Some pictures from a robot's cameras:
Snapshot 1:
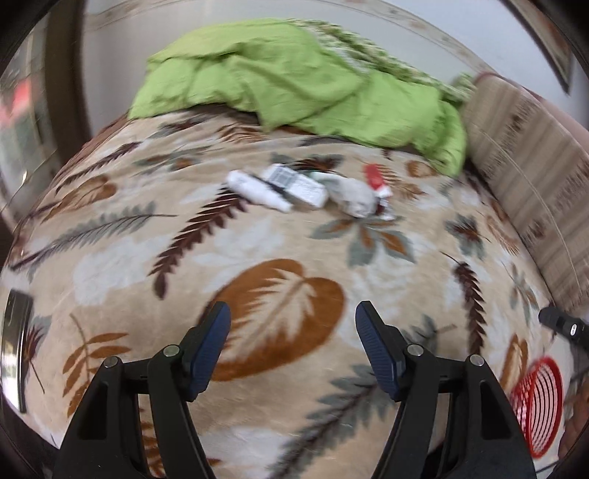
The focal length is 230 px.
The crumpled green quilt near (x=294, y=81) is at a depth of 44.3 cm.
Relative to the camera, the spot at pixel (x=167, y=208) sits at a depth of 27.4 cm.
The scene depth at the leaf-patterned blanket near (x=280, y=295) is 22.0 cm.
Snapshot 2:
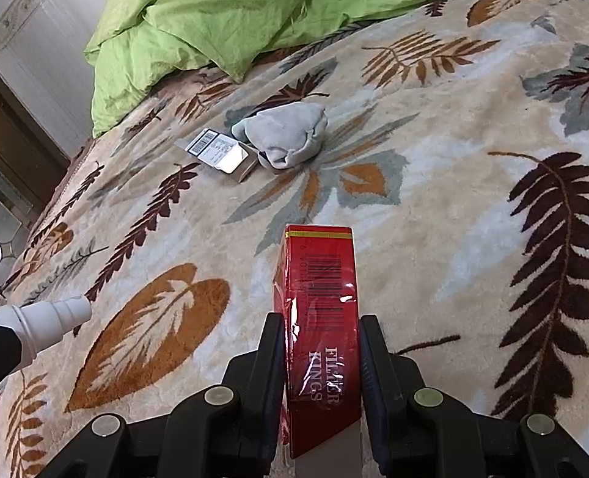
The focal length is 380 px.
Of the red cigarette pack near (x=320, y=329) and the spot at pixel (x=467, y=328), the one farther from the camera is the spot at pixel (x=467, y=328).
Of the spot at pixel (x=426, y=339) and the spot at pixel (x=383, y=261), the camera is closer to the spot at pixel (x=426, y=339).
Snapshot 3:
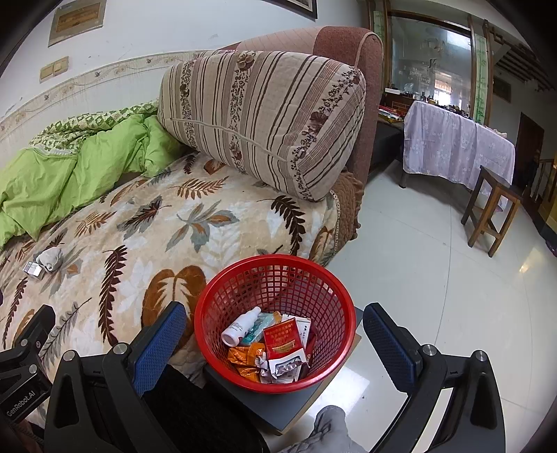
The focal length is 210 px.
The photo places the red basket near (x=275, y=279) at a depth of 36.1 cm.
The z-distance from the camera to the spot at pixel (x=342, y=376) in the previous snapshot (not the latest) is 10.7 cm.
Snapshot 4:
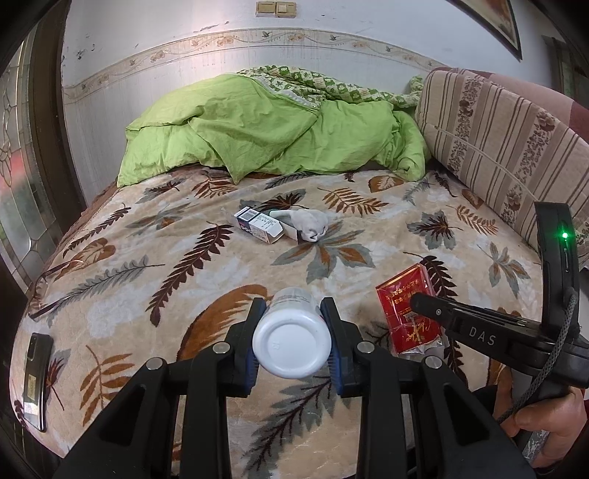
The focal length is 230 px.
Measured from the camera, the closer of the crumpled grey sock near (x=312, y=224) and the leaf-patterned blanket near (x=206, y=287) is the leaf-patterned blanket.
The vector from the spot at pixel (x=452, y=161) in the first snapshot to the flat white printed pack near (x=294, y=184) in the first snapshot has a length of 54.8 cm.
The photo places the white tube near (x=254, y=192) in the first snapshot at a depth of 30.2 cm.
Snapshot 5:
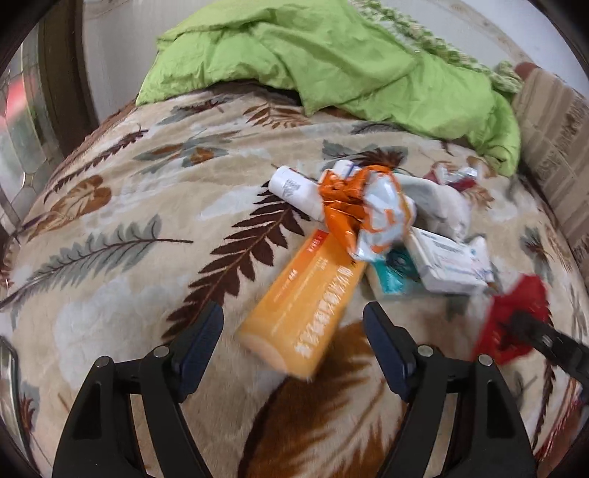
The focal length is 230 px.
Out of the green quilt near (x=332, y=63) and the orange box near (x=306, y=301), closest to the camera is the orange box.
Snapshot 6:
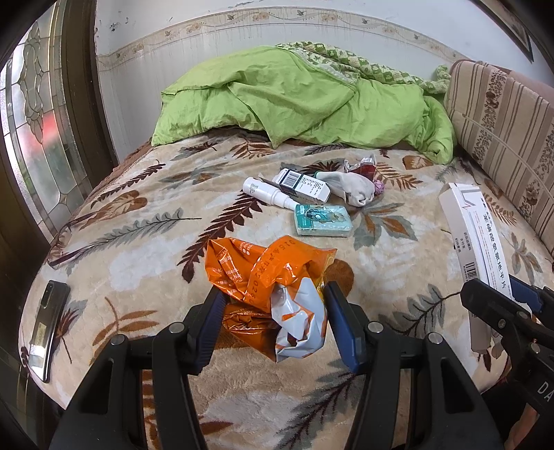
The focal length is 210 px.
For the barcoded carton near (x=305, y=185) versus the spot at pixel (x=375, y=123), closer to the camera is the barcoded carton near (x=305, y=185).
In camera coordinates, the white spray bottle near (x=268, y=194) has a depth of 33.5 cm.
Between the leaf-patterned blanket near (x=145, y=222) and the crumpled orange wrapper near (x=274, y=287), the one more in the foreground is the crumpled orange wrapper.
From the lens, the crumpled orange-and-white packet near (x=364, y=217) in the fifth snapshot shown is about 13.2 cm away.
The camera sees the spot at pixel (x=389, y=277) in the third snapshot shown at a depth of 84.4 cm.
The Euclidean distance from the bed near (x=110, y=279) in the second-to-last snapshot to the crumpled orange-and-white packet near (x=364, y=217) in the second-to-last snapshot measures 20.2 cm.
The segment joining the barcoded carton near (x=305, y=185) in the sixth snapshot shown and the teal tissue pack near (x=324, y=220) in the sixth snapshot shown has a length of 7.6 cm.
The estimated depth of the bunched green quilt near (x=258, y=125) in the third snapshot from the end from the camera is 57.2 cm.
